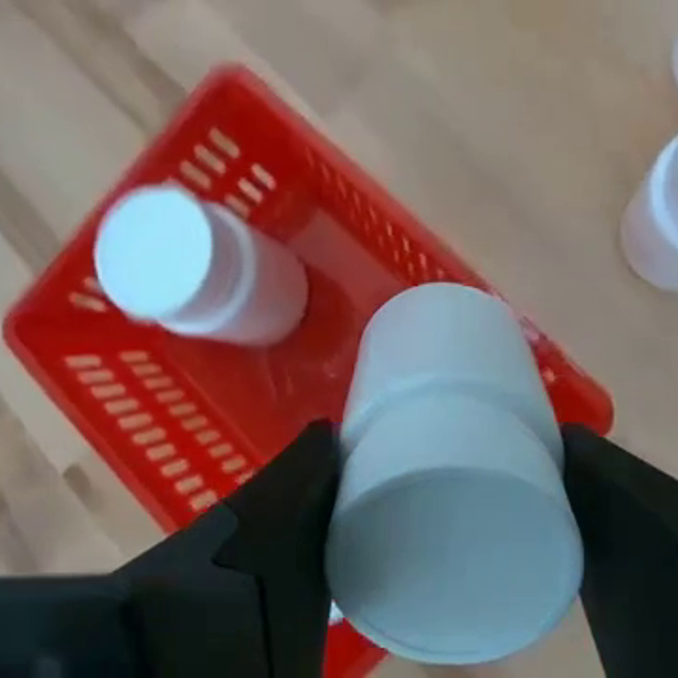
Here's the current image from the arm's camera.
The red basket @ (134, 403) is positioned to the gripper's left.
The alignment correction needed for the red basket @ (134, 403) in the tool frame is 9.6 cm to the left and 3.2 cm down.
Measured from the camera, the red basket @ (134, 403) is 20.2 cm away.
